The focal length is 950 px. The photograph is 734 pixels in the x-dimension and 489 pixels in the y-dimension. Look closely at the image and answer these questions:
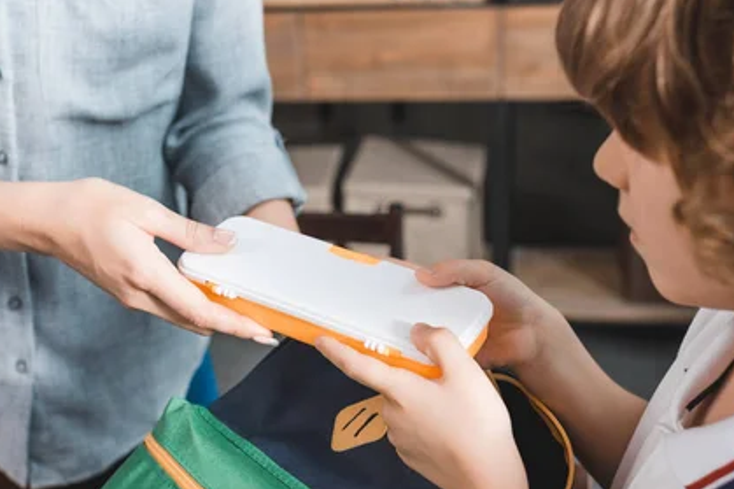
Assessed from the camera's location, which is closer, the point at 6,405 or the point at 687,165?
the point at 687,165

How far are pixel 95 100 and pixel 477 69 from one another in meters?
1.28

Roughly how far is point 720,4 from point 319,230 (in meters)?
0.77

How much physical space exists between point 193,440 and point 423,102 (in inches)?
88.8

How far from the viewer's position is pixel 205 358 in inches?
50.0

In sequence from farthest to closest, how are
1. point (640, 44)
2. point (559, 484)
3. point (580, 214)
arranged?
point (580, 214), point (559, 484), point (640, 44)

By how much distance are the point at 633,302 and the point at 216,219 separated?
1666 millimetres

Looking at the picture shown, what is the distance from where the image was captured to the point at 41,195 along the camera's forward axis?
33.2 inches

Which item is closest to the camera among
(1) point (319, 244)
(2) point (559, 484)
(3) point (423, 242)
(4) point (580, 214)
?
(2) point (559, 484)

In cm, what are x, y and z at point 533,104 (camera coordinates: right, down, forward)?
(51, -43, 294)

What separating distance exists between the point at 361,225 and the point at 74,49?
0.42m

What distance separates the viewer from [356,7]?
6.98 ft

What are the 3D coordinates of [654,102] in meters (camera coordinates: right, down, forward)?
(0.16, -0.08, 0.55)

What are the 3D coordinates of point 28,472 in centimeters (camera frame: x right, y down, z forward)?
(-37, 25, 101)

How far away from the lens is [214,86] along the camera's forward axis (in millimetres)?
1077

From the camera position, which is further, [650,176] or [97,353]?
[97,353]

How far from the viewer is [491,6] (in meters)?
2.08

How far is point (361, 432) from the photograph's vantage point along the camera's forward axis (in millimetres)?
743

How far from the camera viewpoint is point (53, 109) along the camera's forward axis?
0.98 meters

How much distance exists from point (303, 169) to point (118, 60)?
145 centimetres

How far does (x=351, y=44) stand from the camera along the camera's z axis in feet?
7.09

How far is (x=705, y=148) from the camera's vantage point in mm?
540

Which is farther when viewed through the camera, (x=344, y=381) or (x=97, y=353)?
(x=97, y=353)
